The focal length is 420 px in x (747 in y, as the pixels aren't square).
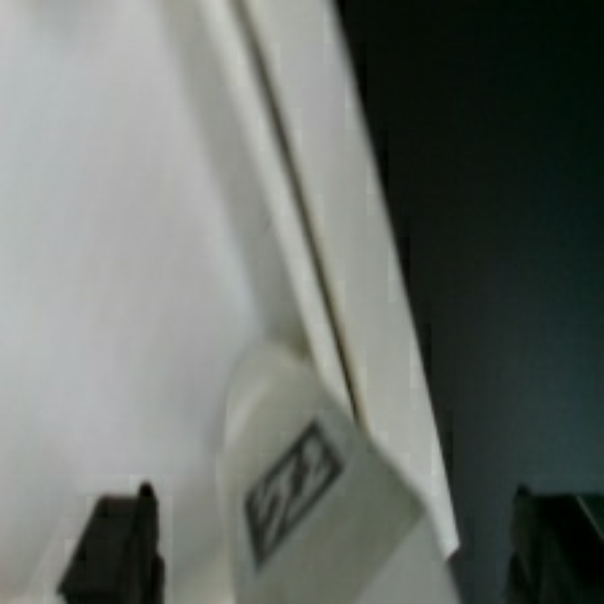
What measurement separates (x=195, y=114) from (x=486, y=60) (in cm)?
10.3

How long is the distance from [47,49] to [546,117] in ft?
0.558

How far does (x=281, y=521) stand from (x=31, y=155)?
10.4 centimetres

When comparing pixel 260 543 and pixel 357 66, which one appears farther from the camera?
pixel 357 66

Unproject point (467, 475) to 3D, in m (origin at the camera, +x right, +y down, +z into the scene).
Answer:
(0.065, 0.040, 0.171)

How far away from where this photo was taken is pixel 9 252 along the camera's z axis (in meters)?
0.132

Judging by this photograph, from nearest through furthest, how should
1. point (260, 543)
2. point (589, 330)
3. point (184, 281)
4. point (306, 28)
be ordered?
1. point (260, 543)
2. point (306, 28)
3. point (184, 281)
4. point (589, 330)

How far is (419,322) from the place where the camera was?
0.160 meters

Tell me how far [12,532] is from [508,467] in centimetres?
18.3

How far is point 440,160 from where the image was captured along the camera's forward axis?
155 mm

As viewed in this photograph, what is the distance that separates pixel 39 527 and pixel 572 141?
207 mm

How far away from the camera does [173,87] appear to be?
134 millimetres

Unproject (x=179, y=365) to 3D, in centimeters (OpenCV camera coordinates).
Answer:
(-4.3, 1.3, 14.4)

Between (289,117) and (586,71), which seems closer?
(289,117)

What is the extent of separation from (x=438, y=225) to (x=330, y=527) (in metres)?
0.100

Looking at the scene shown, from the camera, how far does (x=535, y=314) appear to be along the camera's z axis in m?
0.168

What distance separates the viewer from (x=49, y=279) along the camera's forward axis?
13.5 centimetres

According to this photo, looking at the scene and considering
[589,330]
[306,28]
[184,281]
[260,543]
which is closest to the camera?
[260,543]

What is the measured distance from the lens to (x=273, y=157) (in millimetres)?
118

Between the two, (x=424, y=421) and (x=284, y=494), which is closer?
(x=284, y=494)

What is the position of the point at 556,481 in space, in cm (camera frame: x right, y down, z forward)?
(10.5, 4.3, 17.9)

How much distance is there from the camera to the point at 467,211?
0.158 meters

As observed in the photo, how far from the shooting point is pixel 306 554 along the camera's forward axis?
0.075 meters
